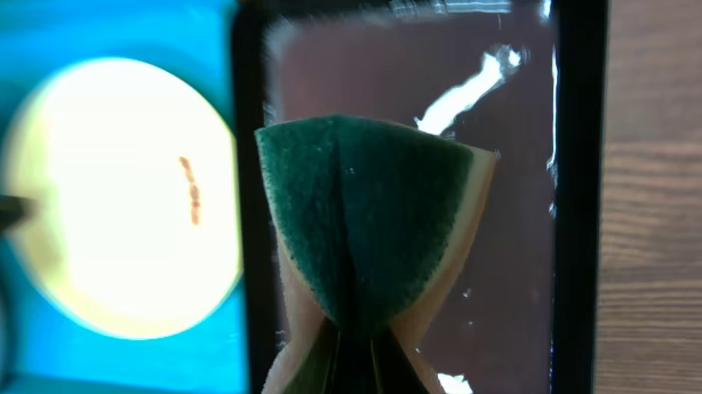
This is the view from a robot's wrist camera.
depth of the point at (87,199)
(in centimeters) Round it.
28 cm.

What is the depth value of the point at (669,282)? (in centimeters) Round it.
21 cm.

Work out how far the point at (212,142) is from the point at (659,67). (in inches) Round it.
10 in.

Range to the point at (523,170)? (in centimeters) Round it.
21 cm.

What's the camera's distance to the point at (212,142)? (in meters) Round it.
0.25 m.

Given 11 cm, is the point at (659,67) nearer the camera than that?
No.

